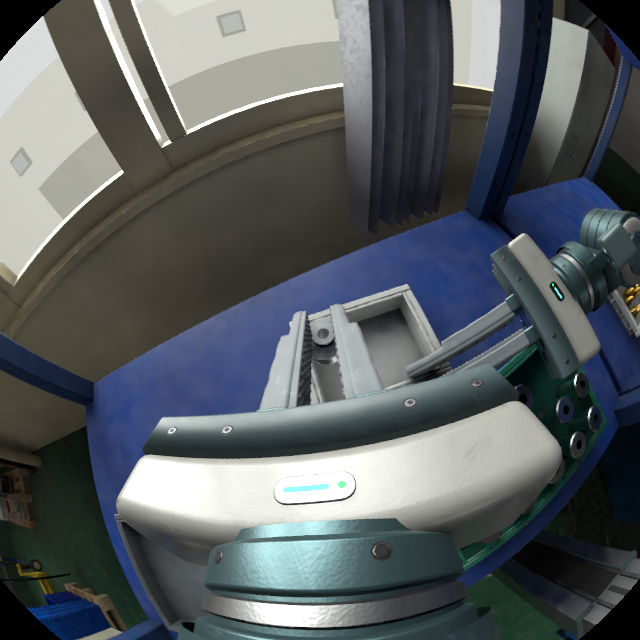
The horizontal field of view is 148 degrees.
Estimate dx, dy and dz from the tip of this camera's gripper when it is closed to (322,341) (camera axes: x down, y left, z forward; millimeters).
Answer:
(17, -1, -4)

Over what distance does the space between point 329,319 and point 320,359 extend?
1.49 inches

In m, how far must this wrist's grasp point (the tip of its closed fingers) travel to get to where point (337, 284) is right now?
0.14

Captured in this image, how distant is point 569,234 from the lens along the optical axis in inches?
13.09

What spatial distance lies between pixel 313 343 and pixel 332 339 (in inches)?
0.75

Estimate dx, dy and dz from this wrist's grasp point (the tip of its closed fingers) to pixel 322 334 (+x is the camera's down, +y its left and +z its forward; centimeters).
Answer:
(1.2, -0.1, 1.2)

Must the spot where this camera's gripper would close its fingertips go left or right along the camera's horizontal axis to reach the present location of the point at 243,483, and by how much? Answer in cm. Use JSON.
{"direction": "left", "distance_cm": 2.0}

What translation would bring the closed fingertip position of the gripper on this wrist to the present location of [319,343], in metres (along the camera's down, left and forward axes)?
(0.018, 0.001, -0.004)

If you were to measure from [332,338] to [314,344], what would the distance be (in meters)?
0.02

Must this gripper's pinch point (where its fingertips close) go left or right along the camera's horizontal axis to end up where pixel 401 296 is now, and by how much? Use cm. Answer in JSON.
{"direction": "right", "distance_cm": 9.6}

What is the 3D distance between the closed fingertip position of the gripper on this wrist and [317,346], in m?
0.02

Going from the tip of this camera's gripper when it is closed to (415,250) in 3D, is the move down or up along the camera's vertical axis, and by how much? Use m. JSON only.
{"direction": "up", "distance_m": 0.108}

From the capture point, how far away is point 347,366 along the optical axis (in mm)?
115

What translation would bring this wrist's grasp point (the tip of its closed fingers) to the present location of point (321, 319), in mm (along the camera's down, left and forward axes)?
(-1, -1, 15)

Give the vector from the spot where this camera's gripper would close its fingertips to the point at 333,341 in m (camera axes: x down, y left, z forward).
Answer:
(0.017, -0.011, 0.000)

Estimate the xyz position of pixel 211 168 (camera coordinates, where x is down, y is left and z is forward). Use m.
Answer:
(-0.406, 0.291, 0.535)

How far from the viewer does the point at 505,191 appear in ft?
1.06

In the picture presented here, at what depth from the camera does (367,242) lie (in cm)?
113.7

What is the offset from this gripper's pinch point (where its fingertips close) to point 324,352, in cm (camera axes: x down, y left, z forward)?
(2.6, -0.3, 0.0)

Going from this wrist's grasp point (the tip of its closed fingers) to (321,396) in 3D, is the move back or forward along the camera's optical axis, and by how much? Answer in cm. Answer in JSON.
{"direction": "forward", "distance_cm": 3.1}
